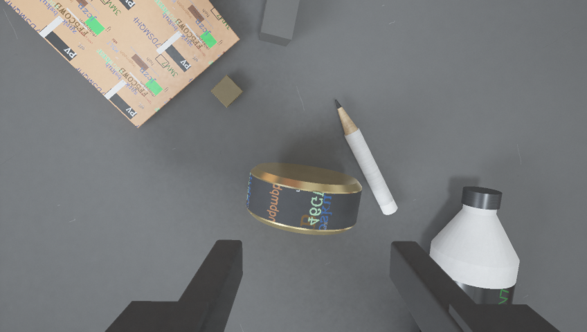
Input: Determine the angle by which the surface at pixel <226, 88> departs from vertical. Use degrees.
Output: 90°
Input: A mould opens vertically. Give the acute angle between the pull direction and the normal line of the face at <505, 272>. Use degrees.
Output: 7°
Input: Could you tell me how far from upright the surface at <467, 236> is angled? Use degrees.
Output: 32°
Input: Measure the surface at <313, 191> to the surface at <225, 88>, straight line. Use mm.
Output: 116 mm
